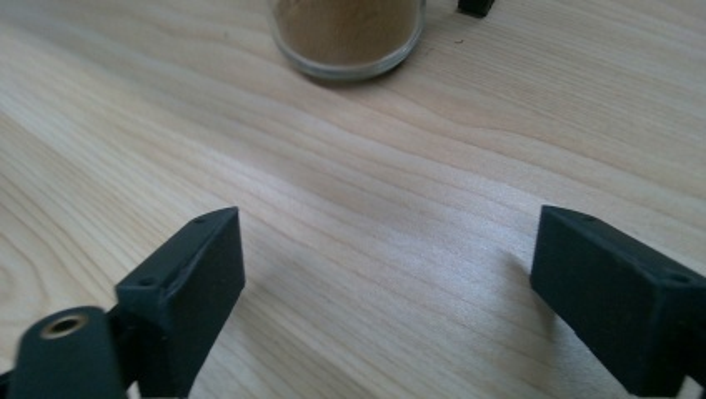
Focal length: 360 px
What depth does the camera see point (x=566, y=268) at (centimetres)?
7.9 cm
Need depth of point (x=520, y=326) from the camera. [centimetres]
10.2 cm
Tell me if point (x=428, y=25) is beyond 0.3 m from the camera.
no
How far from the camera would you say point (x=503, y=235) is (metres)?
0.115 m
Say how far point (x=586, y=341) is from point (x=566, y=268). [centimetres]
1.5 cm
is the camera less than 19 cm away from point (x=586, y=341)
yes
